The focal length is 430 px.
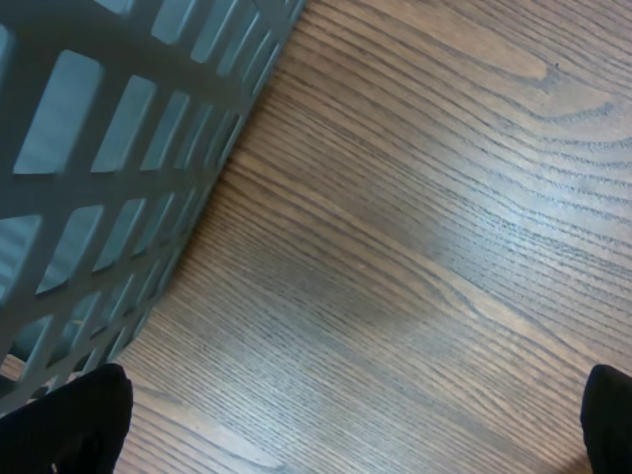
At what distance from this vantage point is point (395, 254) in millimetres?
246

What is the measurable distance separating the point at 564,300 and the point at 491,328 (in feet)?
0.143

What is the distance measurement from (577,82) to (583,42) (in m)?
0.020

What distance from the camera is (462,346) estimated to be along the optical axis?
0.245 m

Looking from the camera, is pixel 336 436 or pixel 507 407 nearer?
pixel 507 407

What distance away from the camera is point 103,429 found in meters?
0.090

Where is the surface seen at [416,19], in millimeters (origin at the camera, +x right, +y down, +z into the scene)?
(55, -119, 228)

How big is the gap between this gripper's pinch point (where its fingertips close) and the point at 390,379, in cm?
17.3

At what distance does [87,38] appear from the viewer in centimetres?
9.5

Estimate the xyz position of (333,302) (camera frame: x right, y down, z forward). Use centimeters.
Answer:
(1.1, 3.9, 25.6)

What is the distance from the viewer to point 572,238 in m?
0.227

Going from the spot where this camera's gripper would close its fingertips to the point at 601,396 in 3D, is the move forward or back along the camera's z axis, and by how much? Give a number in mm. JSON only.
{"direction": "back", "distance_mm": 18}

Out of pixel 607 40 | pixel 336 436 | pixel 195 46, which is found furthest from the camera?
pixel 336 436

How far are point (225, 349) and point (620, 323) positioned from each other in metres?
0.234

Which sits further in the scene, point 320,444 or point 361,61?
point 320,444

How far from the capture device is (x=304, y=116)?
245 mm

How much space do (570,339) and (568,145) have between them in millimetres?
110

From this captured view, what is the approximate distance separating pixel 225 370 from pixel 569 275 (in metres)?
0.213

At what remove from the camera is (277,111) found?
248 mm

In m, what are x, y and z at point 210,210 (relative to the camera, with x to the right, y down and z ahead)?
(-0.063, -0.016, 0.262)

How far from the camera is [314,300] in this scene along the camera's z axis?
0.258 m

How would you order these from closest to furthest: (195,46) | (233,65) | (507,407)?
(195,46) < (233,65) < (507,407)

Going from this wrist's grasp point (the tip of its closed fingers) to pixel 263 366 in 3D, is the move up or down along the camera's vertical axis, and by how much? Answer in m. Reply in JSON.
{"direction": "down", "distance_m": 0.046}

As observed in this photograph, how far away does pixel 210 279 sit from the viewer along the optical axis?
267mm

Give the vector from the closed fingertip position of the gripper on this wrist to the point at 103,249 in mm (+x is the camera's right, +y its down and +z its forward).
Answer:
(-81, -30, 60)

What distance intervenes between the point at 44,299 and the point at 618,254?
26.5 cm

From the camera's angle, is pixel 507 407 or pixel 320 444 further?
pixel 320 444
